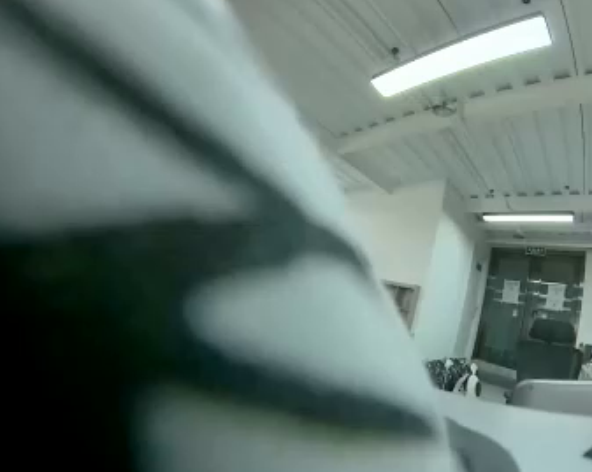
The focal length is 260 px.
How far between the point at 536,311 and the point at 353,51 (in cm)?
497.9

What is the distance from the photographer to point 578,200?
219.3 centimetres

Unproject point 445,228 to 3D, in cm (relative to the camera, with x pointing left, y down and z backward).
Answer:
(-197.1, -10.1, -315.6)

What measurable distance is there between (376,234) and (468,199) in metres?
1.522

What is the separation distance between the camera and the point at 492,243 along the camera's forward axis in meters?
4.163

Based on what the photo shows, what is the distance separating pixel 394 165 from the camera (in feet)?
11.081

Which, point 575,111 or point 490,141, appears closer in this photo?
point 575,111

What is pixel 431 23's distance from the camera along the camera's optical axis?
1.357 metres

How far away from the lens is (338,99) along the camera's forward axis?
8.213 ft

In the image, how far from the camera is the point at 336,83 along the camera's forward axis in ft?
7.518

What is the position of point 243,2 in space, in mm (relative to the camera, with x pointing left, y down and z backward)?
(478, -1808, -1701)

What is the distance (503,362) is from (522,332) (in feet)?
2.163

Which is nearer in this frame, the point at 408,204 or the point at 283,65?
the point at 283,65

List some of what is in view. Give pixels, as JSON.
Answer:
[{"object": "cushion", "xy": [136, 323]}]

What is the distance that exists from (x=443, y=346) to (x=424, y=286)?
1.153 m

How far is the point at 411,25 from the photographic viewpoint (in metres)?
1.435

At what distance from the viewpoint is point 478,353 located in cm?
399.0
